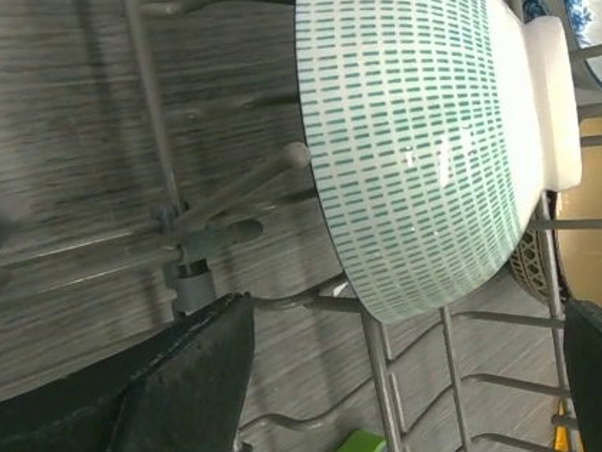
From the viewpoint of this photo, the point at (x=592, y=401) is 11.3 cm away.
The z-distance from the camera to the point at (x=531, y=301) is 35.5 cm.
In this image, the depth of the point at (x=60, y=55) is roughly 20.1 cm.
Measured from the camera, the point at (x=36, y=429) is 7.8 cm away.
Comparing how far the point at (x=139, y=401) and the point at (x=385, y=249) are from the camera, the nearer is the point at (x=139, y=401).
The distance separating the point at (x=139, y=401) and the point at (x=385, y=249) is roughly 7.0 cm.
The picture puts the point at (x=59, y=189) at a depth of 20.0 cm.
